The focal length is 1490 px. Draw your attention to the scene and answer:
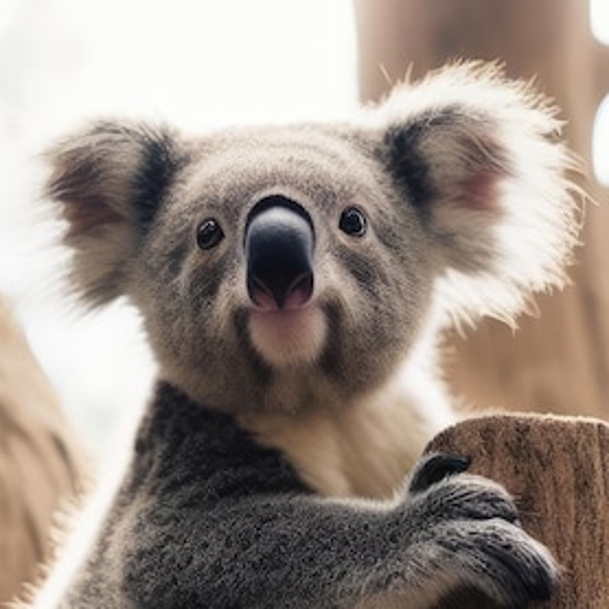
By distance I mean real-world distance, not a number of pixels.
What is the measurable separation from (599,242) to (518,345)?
17.1 inches

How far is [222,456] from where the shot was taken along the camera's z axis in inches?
103

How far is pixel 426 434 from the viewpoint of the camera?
9.61 ft

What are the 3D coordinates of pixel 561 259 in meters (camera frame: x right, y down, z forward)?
(0.54, -0.09, 3.12)

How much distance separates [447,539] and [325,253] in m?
0.70

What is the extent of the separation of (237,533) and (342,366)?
0.43 m

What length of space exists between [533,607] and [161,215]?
121 centimetres

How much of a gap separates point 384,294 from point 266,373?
270 millimetres

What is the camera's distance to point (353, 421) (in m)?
2.80

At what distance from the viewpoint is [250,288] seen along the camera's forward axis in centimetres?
246

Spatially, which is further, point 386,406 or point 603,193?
point 603,193

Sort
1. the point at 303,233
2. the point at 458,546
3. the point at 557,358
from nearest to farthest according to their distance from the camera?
the point at 458,546 < the point at 303,233 < the point at 557,358

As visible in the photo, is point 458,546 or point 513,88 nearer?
point 458,546

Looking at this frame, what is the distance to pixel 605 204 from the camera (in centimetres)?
446

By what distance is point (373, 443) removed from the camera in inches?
111

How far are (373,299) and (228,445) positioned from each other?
37 centimetres

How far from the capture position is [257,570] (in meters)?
2.30

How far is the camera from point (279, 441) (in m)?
2.68

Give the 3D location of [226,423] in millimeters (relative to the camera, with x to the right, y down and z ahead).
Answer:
(-139, 214, 2671)

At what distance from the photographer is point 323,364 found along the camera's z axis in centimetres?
264

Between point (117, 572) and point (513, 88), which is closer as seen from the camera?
point (117, 572)

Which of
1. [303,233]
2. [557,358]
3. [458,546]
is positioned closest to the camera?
[458,546]

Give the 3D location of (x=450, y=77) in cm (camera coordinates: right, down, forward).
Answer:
(31, -48, 318)
